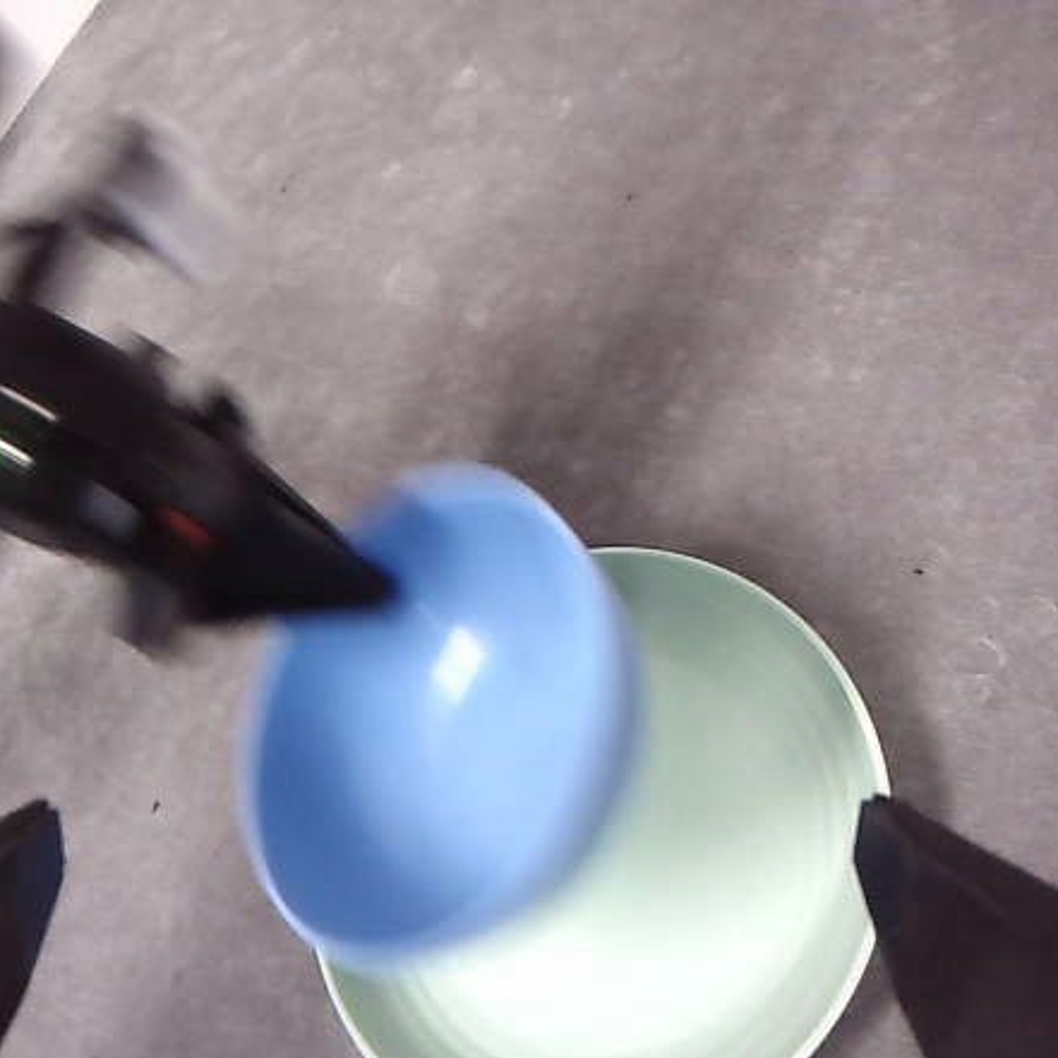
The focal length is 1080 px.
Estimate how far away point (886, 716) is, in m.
0.351
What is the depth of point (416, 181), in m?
0.587
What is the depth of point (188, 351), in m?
0.609
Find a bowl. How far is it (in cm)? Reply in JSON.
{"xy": [440, 706], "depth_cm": 34.1}
